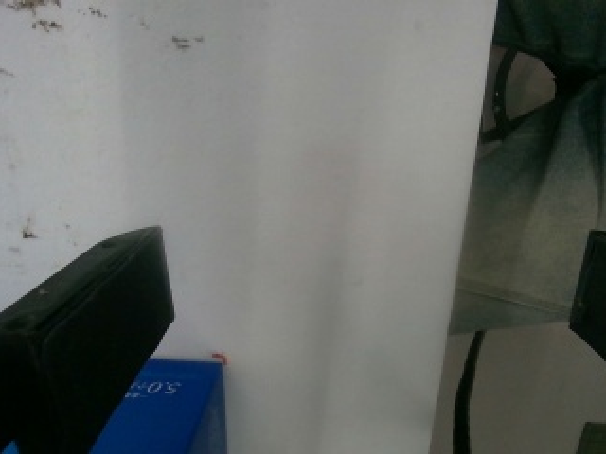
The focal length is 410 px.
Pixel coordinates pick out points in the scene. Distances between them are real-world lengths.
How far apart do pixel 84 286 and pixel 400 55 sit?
0.192 m

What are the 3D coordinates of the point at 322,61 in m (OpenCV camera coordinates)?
(0.011, -0.087, 0.213)

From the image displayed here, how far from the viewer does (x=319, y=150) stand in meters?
0.226

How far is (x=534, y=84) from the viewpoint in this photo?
759mm

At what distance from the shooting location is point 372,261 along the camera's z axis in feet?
0.792

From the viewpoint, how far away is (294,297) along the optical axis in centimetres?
25.0

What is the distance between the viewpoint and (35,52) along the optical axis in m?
0.220

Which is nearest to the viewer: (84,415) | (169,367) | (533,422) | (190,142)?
(84,415)

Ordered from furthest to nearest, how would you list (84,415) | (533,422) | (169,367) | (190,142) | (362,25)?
(533,422), (169,367), (190,142), (362,25), (84,415)

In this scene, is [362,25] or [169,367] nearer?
[362,25]

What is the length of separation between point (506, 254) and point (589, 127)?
137 mm

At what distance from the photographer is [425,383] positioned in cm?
26.2

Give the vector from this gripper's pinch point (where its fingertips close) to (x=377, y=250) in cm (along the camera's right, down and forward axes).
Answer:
(2.6, 0.7, 12.8)

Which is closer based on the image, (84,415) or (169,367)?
(84,415)

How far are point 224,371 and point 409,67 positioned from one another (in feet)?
0.702

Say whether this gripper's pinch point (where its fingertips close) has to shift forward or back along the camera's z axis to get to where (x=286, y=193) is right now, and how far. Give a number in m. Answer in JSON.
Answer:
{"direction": "forward", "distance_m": 0.122}

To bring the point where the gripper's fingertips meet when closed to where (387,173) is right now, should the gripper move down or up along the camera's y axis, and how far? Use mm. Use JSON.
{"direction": "up", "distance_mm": 37}

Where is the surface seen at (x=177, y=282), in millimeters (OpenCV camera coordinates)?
(-75, 34, 252)

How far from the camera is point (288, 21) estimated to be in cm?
20.9

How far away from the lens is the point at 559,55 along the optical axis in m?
0.354

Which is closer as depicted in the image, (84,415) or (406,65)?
(84,415)

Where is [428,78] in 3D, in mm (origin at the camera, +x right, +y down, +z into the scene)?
(67, -79, 212)

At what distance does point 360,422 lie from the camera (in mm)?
273

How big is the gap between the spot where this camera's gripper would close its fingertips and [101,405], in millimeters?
70

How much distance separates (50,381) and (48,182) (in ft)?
0.700

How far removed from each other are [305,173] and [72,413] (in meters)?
0.179

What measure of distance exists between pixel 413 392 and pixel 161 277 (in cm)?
22.4
